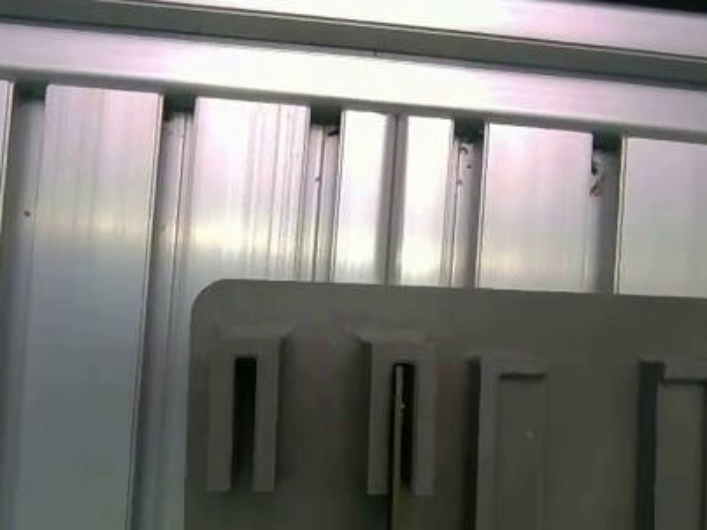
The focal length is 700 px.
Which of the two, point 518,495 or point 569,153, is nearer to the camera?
point 518,495

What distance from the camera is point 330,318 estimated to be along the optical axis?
181mm

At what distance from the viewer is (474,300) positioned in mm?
184

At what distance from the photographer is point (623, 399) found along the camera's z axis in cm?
18.3

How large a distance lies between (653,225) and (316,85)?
10.2 centimetres

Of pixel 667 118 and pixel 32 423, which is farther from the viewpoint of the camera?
pixel 667 118

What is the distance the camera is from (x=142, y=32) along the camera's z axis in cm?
19.6

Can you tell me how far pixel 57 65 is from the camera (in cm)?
19.0

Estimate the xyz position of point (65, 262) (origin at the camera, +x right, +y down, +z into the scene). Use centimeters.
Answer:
(-7.7, -0.1, 18.6)

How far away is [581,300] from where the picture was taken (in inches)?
7.33

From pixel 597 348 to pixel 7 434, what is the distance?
159 mm

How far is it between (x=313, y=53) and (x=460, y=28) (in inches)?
1.64

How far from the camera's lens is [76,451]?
0.180 meters

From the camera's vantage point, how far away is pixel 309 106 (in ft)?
0.641

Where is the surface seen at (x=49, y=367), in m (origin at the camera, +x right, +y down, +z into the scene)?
(-0.081, 0.027, 0.183)

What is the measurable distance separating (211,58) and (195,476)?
0.112 metres

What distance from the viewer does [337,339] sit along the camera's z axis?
0.592 feet

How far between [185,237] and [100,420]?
0.176 ft

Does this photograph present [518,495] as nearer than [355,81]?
Yes

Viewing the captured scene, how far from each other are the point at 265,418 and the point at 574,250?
98mm

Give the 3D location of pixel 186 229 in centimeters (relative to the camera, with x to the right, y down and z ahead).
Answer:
(-4.5, -1.0, 18.9)
